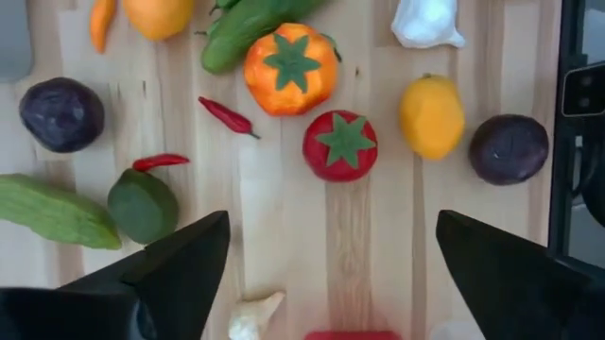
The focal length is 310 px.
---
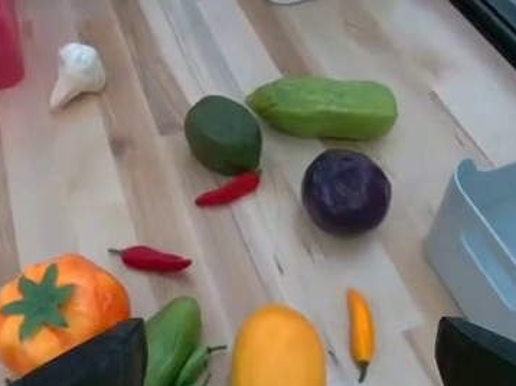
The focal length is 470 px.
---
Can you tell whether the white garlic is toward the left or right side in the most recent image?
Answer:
left
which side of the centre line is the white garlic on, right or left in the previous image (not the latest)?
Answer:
right
